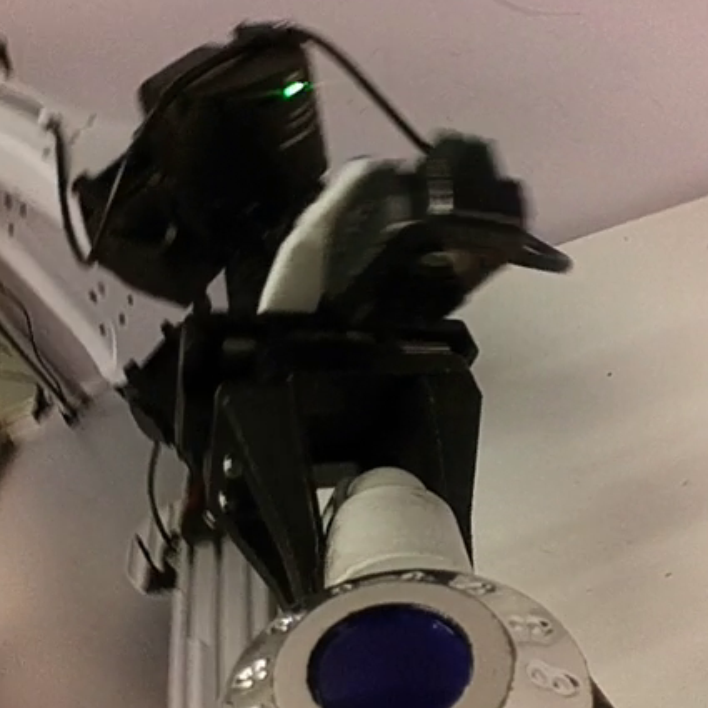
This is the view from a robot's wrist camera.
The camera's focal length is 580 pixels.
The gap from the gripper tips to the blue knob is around 3cm.
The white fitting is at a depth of 12cm.
